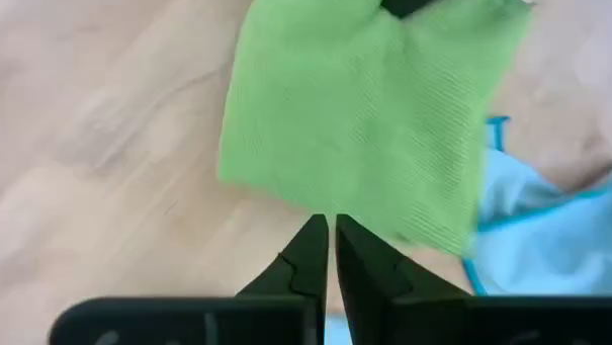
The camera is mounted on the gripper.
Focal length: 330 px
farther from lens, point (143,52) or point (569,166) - Point (569,166)
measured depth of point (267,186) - 0.176 metres
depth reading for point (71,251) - 0.163 metres
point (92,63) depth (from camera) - 0.157 metres
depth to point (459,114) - 0.180 metres
